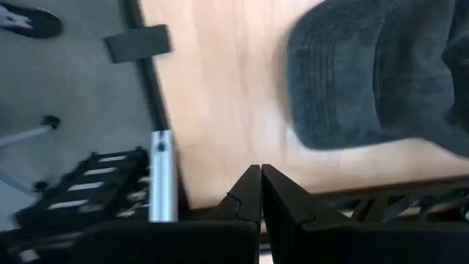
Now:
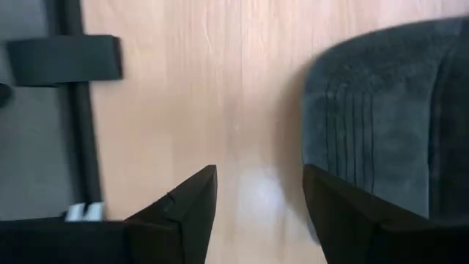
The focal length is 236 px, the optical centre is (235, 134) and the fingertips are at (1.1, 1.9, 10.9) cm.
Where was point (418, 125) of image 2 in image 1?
[366, 63]
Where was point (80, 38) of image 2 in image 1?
[144, 30]
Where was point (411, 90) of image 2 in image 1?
[362, 38]
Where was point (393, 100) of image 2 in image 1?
[349, 47]
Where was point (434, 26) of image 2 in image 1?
out of view
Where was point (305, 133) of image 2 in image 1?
[288, 74]
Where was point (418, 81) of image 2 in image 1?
[368, 30]
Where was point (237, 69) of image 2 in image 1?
[243, 34]
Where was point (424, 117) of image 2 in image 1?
[370, 57]
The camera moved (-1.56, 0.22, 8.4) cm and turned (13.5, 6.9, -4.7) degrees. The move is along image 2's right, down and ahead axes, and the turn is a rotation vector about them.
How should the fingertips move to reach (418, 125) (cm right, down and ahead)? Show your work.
Same point in image 1: (366, 63)
Lens distortion: small
Without the rotation = (366, 63) rotated by (-13.5, -6.9, 4.7) degrees = (330, 132)
Shift in x = 330 − 418 = -88 px
Pixels from centre = 330 − 235 = 95 px
Depth = (focal length × move right − pixels from centre × move ahead) / shift = (236 × (-1.56) − 95 × 8.4) / (-88) = (-368.16 − 798) / (-88) = -1166.16 / (-88) = 13.3 cm
Right of the camera ≈ 10.5 cm
Down from the camera ≈ -0.5 cm
Offset = (right, down, depth) − fingertips = (10.5, -0.5, 13.3) − (1.1, 1.9, 10.9) = (9.4, -2.4, 2.4) cm
Between the fingers? no
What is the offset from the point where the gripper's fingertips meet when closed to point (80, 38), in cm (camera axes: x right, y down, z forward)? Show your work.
Same point in image 1: (144, 30)
Lens distortion: small
Without the rotation = (144, 30) rotated by (-13.5, -6.9, 4.7) degrees = (125, 80)
Shift in x = 125 − 80 = 45 px
Pixels from centre = 125 − 235 = -110 px
Depth = (focal length × move right − pixels from centre × move ahead) / shift = (236 × (-1.56) − (-110) × 8.4) / 45 = (-368.16 − (-924)) / 45 = 555.84 / 45 = 12.4 cm
Right of the camera = (x − centre x) × depth / focal length = (80 − 235) × 12.4 / 236 = -8.1 cm
Down from the camera = (y − centre y) × depth / focal length = (38 − 134) × 12.4 / 236 = -5.0 cm
Offset = (right, down, depth) − fingertips = (-8.1, -5.0, 12.4) − (1.1, 1.9, 10.9) = (-9.2, -6.9, 1.5) cm
Between the fingers? no
